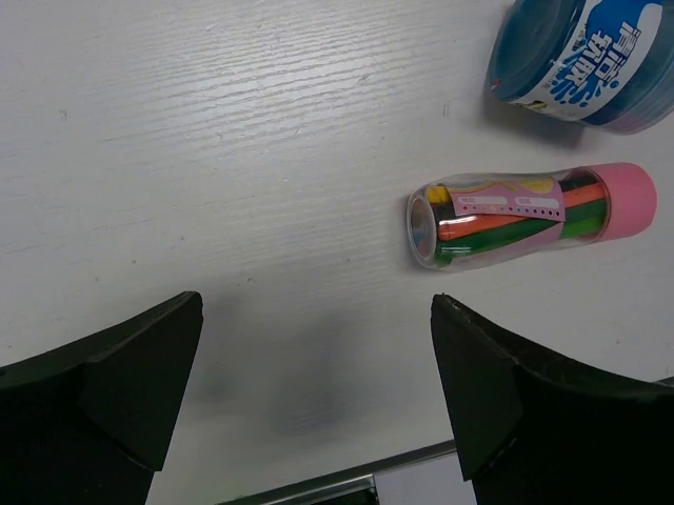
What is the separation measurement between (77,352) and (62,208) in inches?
5.99

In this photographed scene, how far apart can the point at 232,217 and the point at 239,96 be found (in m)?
0.062

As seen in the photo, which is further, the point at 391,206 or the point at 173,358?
the point at 391,206

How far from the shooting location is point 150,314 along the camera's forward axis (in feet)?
0.388

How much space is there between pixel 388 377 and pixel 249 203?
0.434 ft

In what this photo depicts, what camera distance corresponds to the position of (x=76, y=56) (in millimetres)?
198

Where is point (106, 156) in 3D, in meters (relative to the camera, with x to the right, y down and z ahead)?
(-0.113, -0.051, 0.208)

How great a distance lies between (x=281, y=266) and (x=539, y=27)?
167mm

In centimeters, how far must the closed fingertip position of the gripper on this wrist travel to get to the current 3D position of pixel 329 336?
9.7

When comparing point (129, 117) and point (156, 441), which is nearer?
point (156, 441)

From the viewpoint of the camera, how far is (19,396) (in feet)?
0.211

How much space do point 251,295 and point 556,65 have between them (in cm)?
18.3

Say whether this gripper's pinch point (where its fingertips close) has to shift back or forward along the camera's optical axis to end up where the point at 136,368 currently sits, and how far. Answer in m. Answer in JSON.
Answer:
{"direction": "back", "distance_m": 0.048}

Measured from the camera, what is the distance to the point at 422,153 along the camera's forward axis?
230 mm

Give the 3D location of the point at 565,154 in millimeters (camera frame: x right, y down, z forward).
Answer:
(139, -60, 242)

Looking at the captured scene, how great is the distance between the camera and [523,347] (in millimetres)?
94

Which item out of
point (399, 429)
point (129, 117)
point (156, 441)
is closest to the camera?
point (156, 441)

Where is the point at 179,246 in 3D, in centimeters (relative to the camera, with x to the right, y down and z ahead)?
(-8.0, -0.5, 22.1)

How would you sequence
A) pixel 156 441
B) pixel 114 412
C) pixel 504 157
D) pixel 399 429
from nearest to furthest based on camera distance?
pixel 114 412 < pixel 156 441 < pixel 504 157 < pixel 399 429

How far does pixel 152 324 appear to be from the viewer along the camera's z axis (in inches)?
4.36

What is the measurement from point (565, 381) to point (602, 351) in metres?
0.247

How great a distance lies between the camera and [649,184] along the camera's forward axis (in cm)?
20.9

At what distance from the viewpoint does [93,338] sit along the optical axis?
0.099m

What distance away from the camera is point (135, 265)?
219mm

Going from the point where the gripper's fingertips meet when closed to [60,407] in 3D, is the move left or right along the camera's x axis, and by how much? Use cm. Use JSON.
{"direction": "left", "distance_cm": 4.3}

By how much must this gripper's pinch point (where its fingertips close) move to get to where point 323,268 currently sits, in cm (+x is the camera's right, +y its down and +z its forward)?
(0.2, -1.0, 8.4)

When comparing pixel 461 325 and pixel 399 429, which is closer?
pixel 461 325
